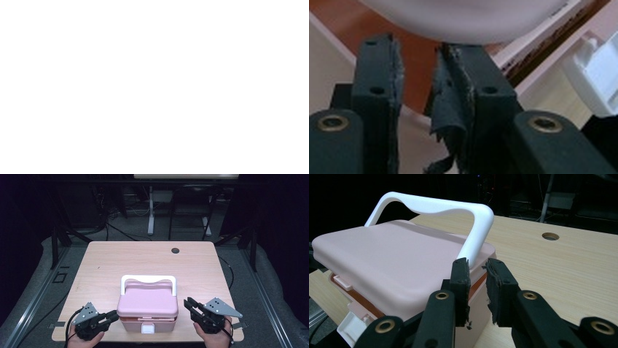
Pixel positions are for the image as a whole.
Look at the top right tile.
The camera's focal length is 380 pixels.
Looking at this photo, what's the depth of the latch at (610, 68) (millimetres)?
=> 198mm
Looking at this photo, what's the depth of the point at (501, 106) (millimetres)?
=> 79mm
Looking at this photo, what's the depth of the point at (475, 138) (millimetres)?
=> 80mm
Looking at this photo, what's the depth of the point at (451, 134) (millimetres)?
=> 83mm
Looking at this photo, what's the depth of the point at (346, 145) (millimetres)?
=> 63mm
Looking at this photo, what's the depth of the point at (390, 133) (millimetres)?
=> 78mm
